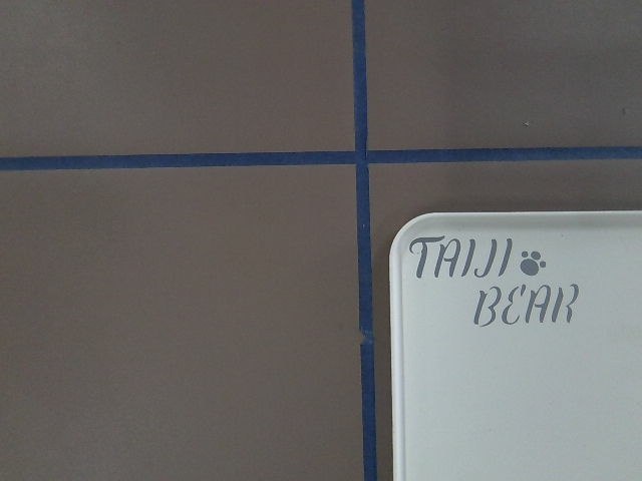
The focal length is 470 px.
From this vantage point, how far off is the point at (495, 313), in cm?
Around 35.5 cm.

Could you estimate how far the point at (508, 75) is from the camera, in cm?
It's 36.0 cm away.

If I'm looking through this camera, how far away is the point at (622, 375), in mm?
It's roughly 357 mm from the lens.

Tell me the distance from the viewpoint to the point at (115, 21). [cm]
The depth is 35.3 cm.

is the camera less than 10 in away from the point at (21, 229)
no

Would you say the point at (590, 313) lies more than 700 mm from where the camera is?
no

